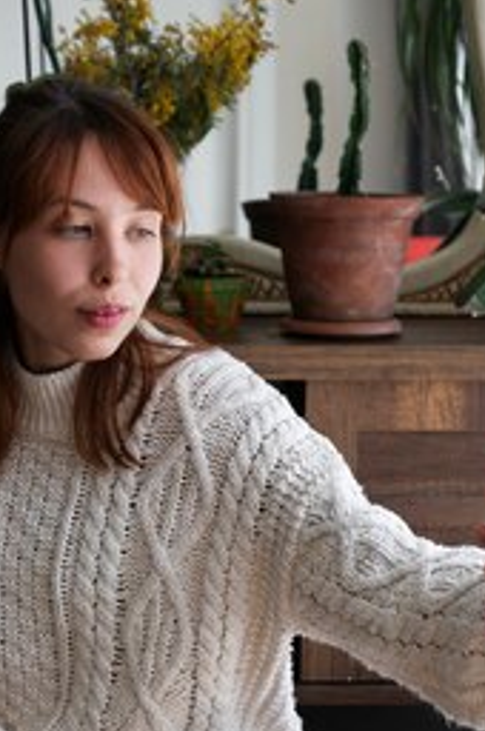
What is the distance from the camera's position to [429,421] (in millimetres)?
2218

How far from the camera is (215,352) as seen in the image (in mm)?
1729

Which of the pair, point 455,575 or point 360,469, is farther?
point 360,469

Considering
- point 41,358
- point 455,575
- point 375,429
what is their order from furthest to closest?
point 375,429, point 41,358, point 455,575

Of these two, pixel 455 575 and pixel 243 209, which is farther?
pixel 243 209

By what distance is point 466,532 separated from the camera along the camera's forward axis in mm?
2244

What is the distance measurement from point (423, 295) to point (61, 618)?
111 centimetres

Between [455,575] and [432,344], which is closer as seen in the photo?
[455,575]

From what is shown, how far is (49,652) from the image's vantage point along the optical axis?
1.67m

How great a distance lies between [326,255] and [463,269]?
0.40 m

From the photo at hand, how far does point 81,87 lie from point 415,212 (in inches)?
31.9

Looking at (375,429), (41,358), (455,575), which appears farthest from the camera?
(375,429)

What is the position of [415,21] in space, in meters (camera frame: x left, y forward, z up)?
(-0.25, 2.57, 0.51)

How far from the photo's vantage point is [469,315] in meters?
2.59

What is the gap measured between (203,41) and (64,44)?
0.26 metres

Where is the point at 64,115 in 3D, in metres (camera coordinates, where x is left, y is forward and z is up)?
(0.16, 1.58, 0.23)

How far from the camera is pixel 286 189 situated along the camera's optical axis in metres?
2.54

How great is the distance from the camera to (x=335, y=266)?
2.28 metres

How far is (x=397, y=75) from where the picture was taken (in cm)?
257

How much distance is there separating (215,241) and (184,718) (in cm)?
106

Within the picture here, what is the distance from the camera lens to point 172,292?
240cm

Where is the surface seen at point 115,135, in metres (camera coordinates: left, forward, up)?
(0.12, 1.59, 0.21)

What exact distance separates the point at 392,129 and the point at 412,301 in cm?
26
